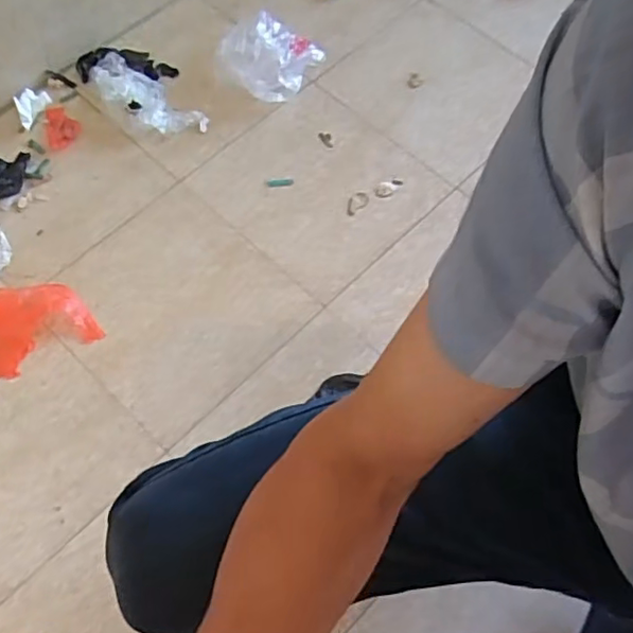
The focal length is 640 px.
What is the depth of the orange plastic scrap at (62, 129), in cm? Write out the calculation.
Edge pixels: (59, 106), (59, 151)
Actual size ~ 7.1 cm
Size in pixels = 151 - 106 = 45 px
Distance from the camera = focal length * actual size / size in pixels = 640 * 7.1 / 45 = 101.0 cm
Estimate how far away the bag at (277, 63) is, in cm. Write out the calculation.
Edge pixels: (228, 30), (302, 87)
Actual size ~ 15.1 cm
Size in pixels = sqrt((302 - 228)**2 + (87 - 30)**2) = 93 px
Distance from the camera = focal length * actual size / size in pixels = 640 * 15.1 / 93 = 103.9 cm
